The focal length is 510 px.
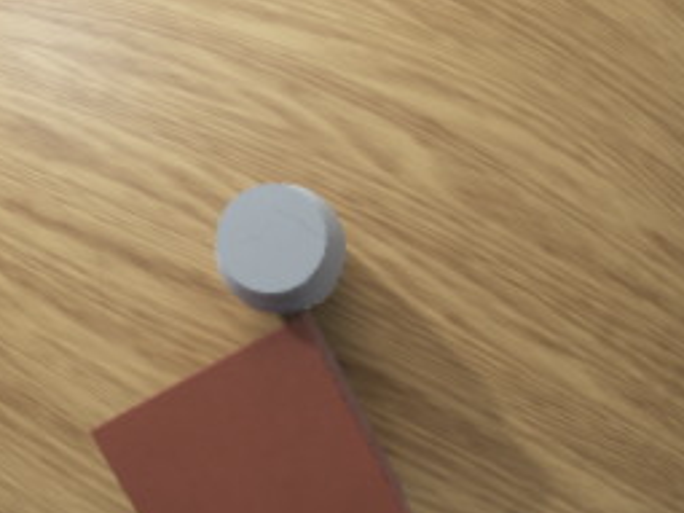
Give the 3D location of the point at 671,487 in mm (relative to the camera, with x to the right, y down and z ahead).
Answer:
(191, 118, 224)

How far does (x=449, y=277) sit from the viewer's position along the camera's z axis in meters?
0.229

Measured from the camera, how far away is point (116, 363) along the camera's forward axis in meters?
0.221

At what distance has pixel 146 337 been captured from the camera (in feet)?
0.731

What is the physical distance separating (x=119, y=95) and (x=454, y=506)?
10.33 inches

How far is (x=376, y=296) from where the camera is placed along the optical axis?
0.228 meters

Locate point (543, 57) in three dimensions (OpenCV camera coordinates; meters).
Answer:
(0.106, -0.106, 0.241)

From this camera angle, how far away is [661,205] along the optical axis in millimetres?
237

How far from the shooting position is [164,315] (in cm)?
22.4

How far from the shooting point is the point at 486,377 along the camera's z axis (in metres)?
0.226

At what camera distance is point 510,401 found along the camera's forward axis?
22.5cm

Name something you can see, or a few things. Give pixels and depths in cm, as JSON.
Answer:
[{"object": "bottle", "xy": [280, 248], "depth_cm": 13.7}, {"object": "box", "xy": [264, 482], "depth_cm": 14.3}]
